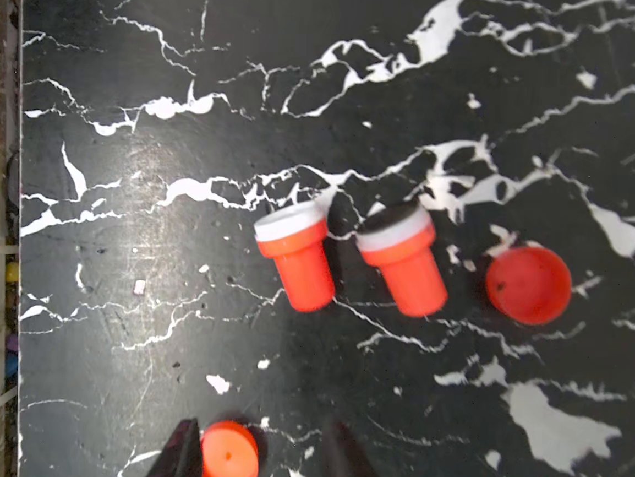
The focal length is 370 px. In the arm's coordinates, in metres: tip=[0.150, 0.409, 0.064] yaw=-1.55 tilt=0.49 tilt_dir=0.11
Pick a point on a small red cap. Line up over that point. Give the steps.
Small red cap: at (529, 277)
Where the gripper would land: (271, 367)
Offset right in the picture ~ 0.096 m
Offset up in the picture ~ 0.035 m
Picture right, in the arm's axes = (cos(yaw), sin(yaw)) = (cos(-1.55), sin(-1.55)) = (0.021, -1.000)
Picture up, in the arm's axes = (-sin(yaw), cos(yaw)) = (1.000, 0.021)
Move = offset right * picture right + offset up * picture up = 0.096 * (0.021, -1.000) + 0.035 * (1.000, 0.021) = (0.037, -0.095) m
Target = tip + move = (0.150, 0.409) + (0.037, -0.095) = (0.187, 0.314) m
Distance to move = sqrt(0.037**2 + (-0.095)**2) = 0.102 m
Lined up already (within 0.02 m)? 0.102 >= 0.02, so no
